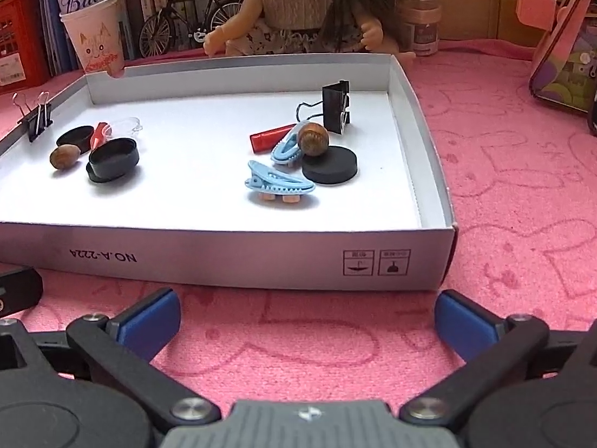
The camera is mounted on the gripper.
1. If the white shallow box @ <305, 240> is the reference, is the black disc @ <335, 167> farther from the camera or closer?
farther
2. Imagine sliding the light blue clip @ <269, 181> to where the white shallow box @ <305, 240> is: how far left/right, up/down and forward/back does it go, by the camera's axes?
right by 20 mm / down by 24 mm / back by 67 mm
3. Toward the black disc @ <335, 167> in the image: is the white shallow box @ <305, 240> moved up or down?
up
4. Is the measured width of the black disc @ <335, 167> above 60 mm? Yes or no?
no
